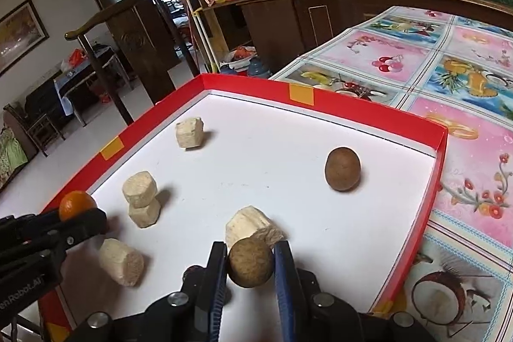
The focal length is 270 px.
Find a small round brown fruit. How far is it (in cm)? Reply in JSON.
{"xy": [250, 258], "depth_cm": 11.5}
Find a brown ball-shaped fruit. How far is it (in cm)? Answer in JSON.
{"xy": [343, 166], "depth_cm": 14.9}
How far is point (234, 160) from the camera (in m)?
0.21
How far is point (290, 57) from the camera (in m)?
1.44
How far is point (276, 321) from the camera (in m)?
0.12
